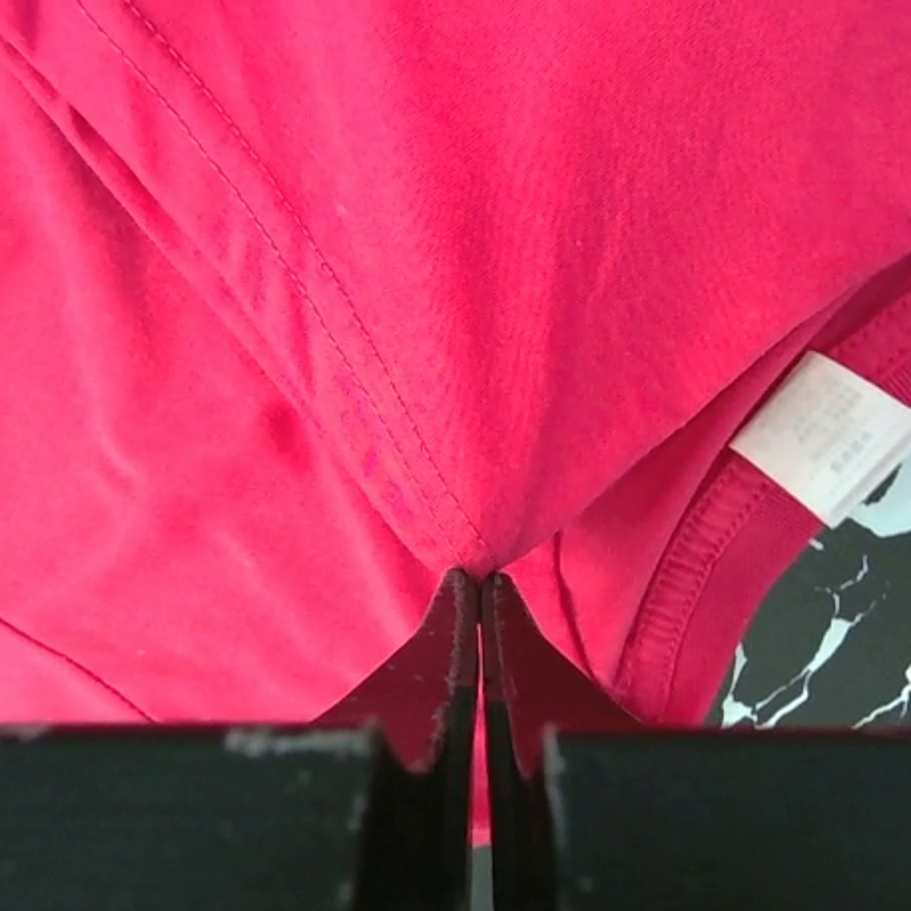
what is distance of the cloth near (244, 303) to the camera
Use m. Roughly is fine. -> 0.16 m or so.
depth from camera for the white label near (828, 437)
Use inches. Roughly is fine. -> It's 6 in away.
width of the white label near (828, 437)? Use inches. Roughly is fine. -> Roughly 1 in.
